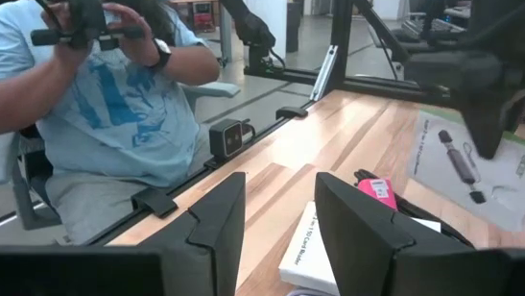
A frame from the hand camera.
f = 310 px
> does the tool need to go right to center on the red charger at 375,186
Yes
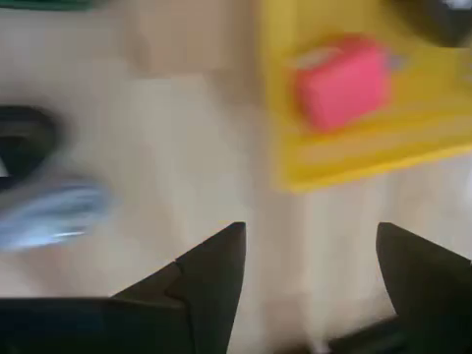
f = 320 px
> does the tool need to go right to center on the small red charger block at 343,79
Yes
